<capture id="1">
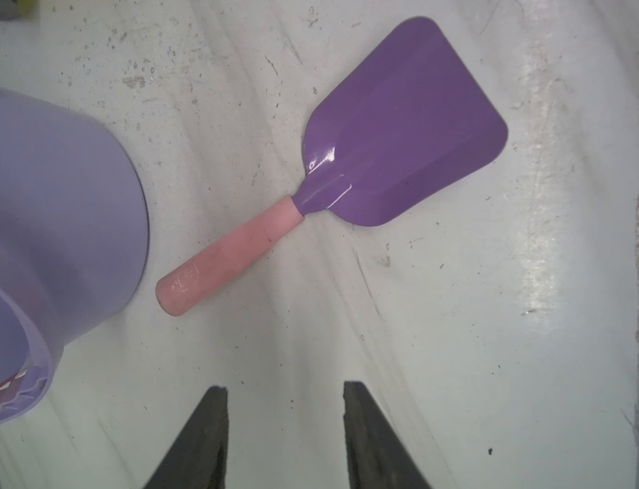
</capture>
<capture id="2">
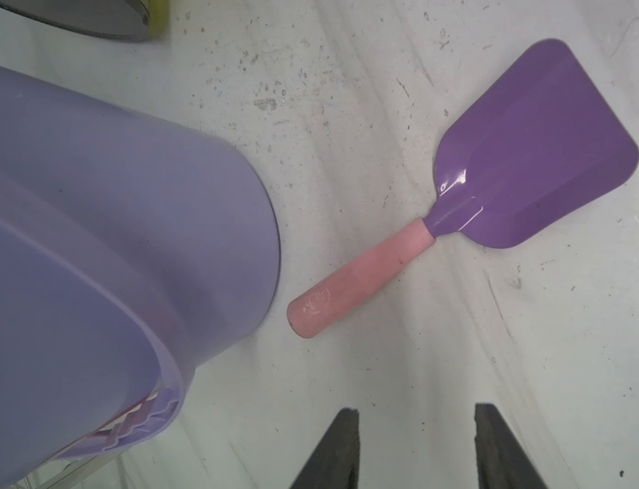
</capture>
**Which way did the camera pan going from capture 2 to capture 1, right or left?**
right

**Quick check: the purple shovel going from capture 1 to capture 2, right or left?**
right

